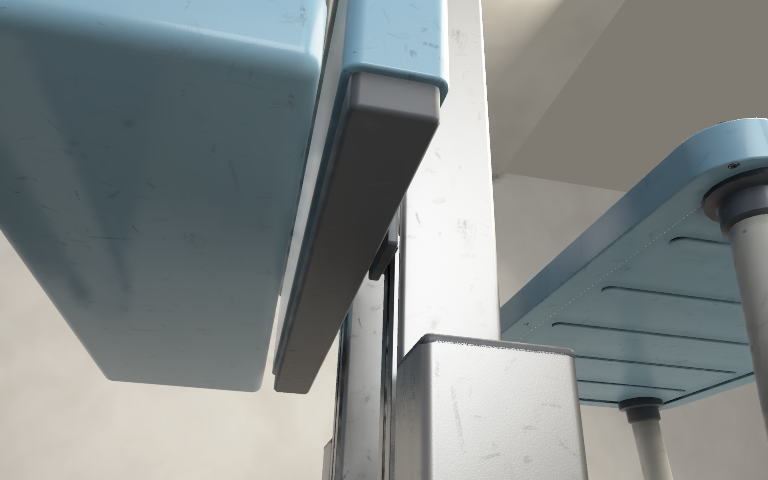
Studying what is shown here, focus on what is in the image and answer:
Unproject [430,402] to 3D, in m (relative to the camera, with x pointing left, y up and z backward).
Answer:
(-0.021, -0.073, -0.273)

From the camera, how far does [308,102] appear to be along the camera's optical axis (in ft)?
0.81

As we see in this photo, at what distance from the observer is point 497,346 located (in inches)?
11.52

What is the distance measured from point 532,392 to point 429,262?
11.2 centimetres

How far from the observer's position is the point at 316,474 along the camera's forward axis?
8.605 ft

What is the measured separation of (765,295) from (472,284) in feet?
0.50

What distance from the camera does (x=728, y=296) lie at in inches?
17.63

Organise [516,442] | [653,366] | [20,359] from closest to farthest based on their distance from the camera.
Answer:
[516,442] < [653,366] < [20,359]

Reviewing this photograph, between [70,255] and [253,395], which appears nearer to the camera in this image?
[70,255]

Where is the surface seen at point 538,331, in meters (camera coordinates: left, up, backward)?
(-0.135, -0.080, -0.528)

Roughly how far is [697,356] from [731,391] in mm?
3208

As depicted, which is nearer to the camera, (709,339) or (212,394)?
(709,339)

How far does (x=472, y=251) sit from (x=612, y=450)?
2983 mm

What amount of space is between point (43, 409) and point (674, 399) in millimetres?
2552

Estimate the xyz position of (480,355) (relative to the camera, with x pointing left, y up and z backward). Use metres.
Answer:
(-0.046, -0.055, -0.289)

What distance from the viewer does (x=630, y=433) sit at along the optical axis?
3.03 m

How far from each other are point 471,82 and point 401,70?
0.683 ft

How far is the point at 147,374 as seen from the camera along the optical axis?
24.75 inches

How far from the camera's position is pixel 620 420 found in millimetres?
3054

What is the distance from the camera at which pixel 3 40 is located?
0.22 metres

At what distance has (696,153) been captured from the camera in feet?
1.02

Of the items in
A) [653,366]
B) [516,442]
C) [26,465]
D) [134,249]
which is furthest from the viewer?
[26,465]

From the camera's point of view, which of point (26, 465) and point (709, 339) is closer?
point (709, 339)
